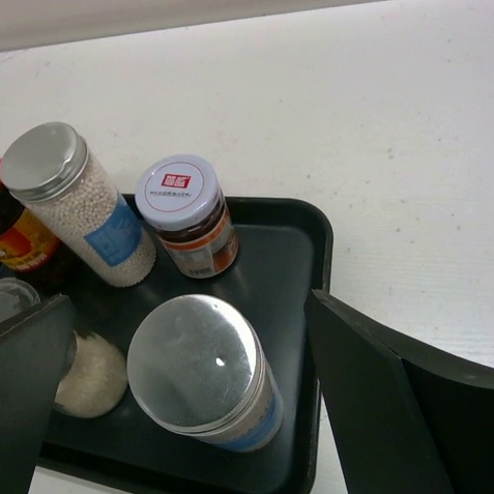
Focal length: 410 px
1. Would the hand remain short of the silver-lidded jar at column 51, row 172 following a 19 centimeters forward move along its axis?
nope
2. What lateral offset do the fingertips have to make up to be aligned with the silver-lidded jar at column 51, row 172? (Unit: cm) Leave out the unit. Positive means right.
-8.7
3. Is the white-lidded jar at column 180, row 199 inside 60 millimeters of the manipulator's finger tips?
nope
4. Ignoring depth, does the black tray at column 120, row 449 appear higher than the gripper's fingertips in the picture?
nope
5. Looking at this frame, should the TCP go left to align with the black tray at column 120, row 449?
yep
